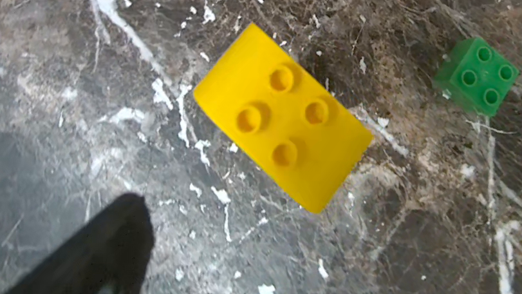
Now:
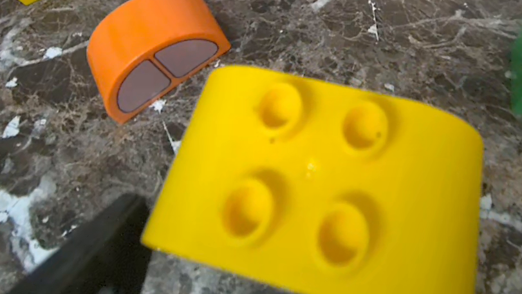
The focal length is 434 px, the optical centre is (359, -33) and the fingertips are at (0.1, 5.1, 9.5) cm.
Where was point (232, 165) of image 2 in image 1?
[249, 93]
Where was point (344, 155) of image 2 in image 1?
[302, 120]
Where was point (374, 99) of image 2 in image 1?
[328, 100]
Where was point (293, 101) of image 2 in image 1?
[289, 80]
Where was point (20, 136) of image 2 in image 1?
out of view
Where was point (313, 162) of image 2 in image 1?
[286, 114]
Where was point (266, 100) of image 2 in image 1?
[276, 73]
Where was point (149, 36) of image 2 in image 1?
out of view
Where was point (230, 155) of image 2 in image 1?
[249, 88]
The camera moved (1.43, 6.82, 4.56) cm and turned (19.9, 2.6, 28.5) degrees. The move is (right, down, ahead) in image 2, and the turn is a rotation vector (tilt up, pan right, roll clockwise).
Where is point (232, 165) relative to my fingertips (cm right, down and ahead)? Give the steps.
Match in image 1: (249, 93)
Lens distortion: small
Corrected for the turn = (249, 93) rotated by (-19.9, -2.6, -28.5) degrees = (336, 335)
Parallax in y = 335 - 165 = 170 px
Pixels from centre = 335 - (-33) = 368 px
Depth = (focal length × move down - pixels from centre × move ahead) / parallax = (434 × 6.82 - 368 × 4.56) / 170 = (2959.88 - 1678.08) / 170 = 1281.8 / 170 = 7.5 cm
Right of the camera ≈ -2.2 cm
Down from the camera ≈ 3.2 cm
From the fingertips = (right, down, depth) - fingertips = (-2.2, 3.2, 7.5) - (0.1, 5.1, 9.5) = (-2.3, -1.9, -2.0) cm
Is that point where the fingertips would close? no
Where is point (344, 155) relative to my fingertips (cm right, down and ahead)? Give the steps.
Match in image 1: (302, 120)
Lens distortion: small
Corrected for the turn = (302, 120) rotated by (-19.9, -2.6, -28.5) degrees = (409, 334)
Parallax in y = 334 - 155 = 179 px
Pixels from centre = 334 - (-33) = 367 px
Depth = (focal length × move down - pixels from centre × move ahead) / parallax = (434 × 6.82 - 367 × 4.56) / 179 = (2959.88 - 1673.52) / 179 = 1286.36 / 179 = 7.2 cm
Right of the camera ≈ -0.2 cm
Down from the camera ≈ 2.9 cm
From the fingertips = (right, down, depth) - fingertips = (-0.2, 2.9, 7.2) - (0.1, 5.1, 9.5) = (-0.3, -2.2, -2.3) cm
Is that point where the fingertips would close? no
